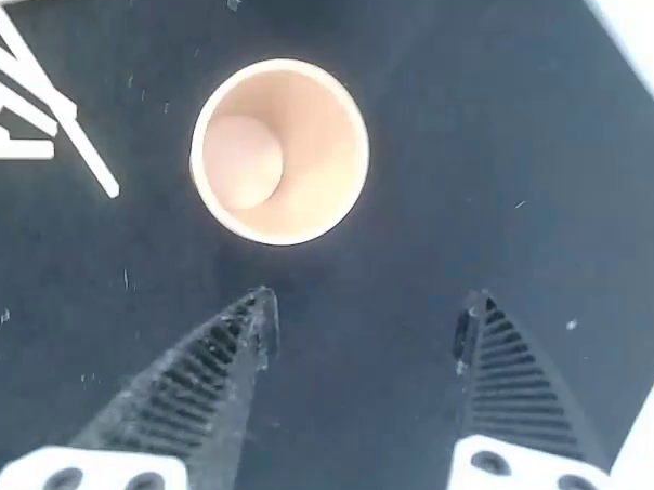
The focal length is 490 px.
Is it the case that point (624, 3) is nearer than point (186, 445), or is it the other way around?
point (186, 445)

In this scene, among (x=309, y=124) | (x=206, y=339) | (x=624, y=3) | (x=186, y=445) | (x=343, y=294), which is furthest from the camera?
(x=624, y=3)

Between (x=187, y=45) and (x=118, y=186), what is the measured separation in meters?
0.09

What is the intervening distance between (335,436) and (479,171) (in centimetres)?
21.9

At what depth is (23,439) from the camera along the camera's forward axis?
10.66 inches

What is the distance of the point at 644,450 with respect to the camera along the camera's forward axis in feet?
1.57

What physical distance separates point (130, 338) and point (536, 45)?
35.0cm

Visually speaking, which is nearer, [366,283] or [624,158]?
[366,283]

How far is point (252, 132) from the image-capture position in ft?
0.96

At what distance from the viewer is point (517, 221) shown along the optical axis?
1.272ft

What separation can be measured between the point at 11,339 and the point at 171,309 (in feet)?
0.27

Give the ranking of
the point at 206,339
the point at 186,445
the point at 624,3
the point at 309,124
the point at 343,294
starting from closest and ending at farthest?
1. the point at 186,445
2. the point at 206,339
3. the point at 309,124
4. the point at 343,294
5. the point at 624,3

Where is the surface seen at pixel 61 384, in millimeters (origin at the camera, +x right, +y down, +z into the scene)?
(-149, 78, 275)

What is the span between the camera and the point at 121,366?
286 millimetres

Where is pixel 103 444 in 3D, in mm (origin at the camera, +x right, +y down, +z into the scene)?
(-37, 33, 81)

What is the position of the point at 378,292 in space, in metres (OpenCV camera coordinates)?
(0.036, 0.034, 0.347)

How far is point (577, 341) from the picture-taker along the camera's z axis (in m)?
0.43

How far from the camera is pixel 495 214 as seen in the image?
0.38 metres

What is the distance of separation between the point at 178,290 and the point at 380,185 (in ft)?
0.49

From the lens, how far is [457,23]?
0.34 m

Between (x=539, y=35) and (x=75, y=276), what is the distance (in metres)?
0.36

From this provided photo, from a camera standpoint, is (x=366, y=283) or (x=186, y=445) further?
(x=366, y=283)

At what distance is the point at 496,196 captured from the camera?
0.38 m
